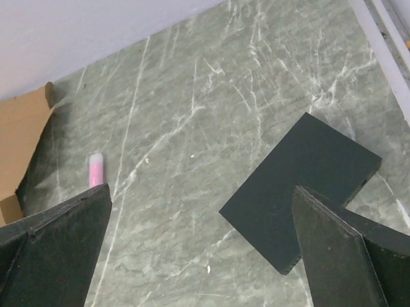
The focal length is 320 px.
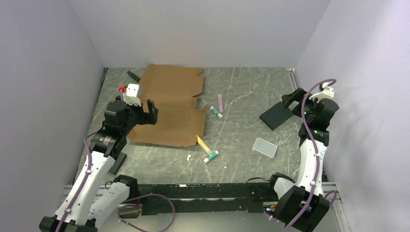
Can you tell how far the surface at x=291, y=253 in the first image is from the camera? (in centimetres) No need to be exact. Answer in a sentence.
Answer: The surface at x=291, y=253 in the first image appears at a camera distance of 32 cm.
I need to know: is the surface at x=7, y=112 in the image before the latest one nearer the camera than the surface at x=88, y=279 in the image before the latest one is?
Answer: Nope
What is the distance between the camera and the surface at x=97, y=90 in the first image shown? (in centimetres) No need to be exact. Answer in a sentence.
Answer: The photo places the surface at x=97, y=90 in the first image shown at a depth of 60 cm.
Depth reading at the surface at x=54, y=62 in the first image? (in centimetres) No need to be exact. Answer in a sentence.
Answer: The distance from the camera to the surface at x=54, y=62 in the first image comes out to 63 cm.
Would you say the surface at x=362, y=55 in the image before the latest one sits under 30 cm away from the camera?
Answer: Nope
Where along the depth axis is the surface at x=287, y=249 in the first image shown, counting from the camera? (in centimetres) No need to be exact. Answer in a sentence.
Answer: The scene depth at the surface at x=287, y=249 in the first image shown is 32 cm.
